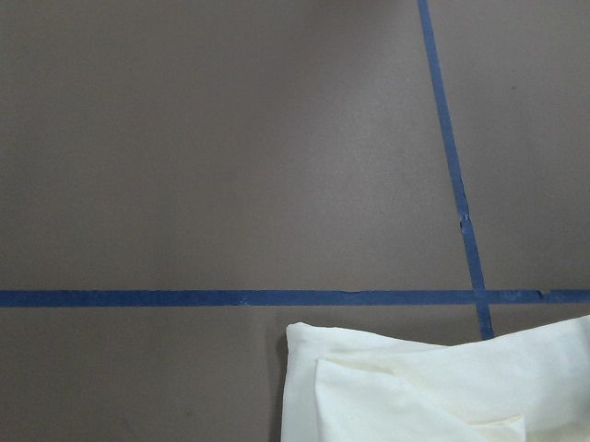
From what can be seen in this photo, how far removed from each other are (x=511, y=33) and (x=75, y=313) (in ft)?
1.436

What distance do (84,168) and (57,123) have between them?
1.59 inches

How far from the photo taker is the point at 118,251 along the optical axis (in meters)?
0.275

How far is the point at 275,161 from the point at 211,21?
13.8cm

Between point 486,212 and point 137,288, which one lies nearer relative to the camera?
point 137,288

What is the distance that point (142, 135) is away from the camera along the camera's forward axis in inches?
12.06

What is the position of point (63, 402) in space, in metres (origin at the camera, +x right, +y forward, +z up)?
(-0.131, 0.240, -0.101)

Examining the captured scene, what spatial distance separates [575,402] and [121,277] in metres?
0.305

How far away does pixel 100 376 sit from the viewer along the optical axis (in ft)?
0.813

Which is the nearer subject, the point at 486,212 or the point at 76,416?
the point at 76,416

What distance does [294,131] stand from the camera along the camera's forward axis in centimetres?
32.7

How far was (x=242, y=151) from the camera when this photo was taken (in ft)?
1.032

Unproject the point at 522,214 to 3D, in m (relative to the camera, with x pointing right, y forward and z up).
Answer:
(0.178, 0.336, 0.007)

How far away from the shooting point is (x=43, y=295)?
0.259 m

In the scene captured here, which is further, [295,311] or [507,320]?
[507,320]

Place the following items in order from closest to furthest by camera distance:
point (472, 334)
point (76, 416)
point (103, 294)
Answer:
1. point (76, 416)
2. point (103, 294)
3. point (472, 334)

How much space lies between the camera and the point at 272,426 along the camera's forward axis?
0.828 ft

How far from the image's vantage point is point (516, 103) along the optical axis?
1.235 ft

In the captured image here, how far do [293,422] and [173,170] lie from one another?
0.182 m

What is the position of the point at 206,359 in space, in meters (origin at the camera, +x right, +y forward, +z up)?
(-0.054, 0.259, -0.082)

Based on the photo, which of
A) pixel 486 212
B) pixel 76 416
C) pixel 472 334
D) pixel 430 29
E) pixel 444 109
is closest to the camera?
pixel 76 416

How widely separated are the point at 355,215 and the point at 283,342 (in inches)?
4.05

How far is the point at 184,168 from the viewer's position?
30.2 cm
